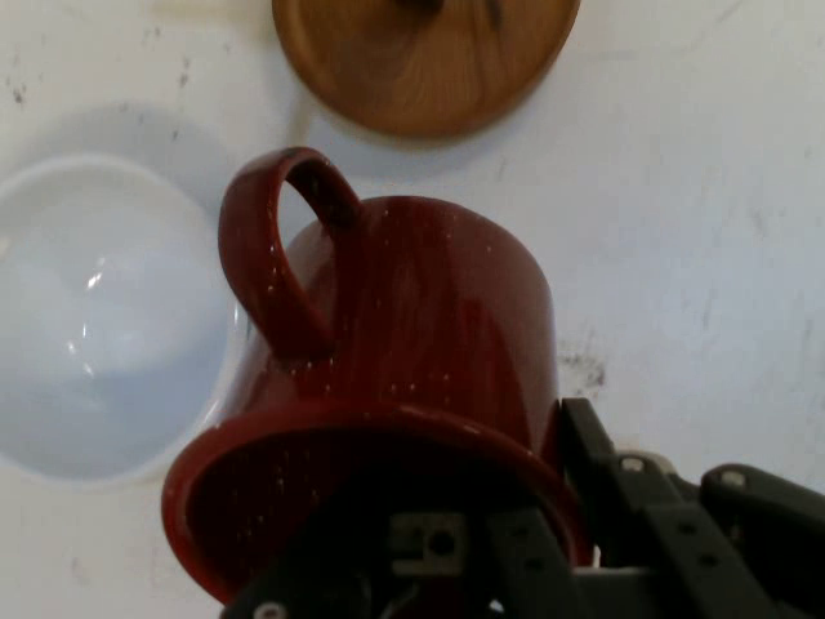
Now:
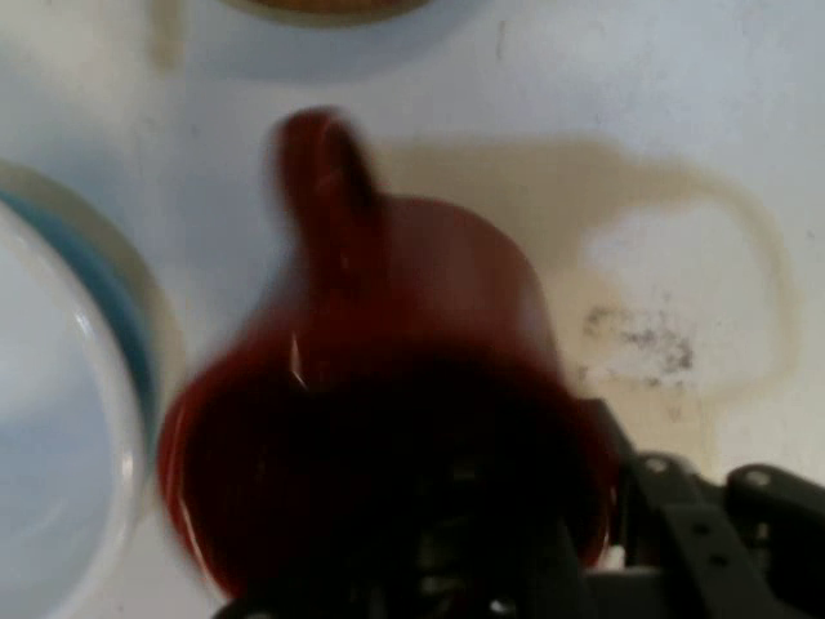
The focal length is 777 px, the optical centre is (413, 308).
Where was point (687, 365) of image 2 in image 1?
[601, 382]
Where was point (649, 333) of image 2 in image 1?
[577, 357]
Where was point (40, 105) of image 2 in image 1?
[211, 169]
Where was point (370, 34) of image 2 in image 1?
[422, 150]
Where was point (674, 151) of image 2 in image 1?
[601, 240]
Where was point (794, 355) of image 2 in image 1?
[673, 382]
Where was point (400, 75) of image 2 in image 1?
[437, 176]
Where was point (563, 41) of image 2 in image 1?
[538, 168]
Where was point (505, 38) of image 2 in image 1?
[504, 161]
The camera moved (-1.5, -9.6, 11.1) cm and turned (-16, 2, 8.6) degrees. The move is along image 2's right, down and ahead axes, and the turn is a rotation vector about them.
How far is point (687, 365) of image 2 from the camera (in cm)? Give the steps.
Match in image 1: (601, 382)
Lens distortion: small
Corrected for the turn = (601, 382) rotated by (16, -2, -8.6) degrees = (568, 137)
Disparity in y = 137 - 365 = -228 px
Pixels from centre = 137 - 308 = -171 px
Depth = (focal length · move down - pixels from centre · move ahead) / disparity = (777 · (-9.6) - (-171) · 11.1) / (-228) = (-7459.2 - (-1898.1)) / (-228) = -5561.1 / (-228) = 24.4 cm
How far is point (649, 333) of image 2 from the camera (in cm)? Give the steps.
Match in image 1: (577, 357)
Lens distortion: small
Corrected for the turn = (577, 357) rotated by (16, -2, -8.6) degrees = (542, 115)
Disparity in y = 115 - 333 = -218 px
Pixels from centre = 115 - 308 = -193 px
Depth = (focal length · move down - pixels from centre · move ahead) / disparity = (777 · (-9.6) - (-193) · 11.1) / (-218) = (-7459.2 - (-2142.3)) / (-218) = -5316.9 / (-218) = 24.4 cm
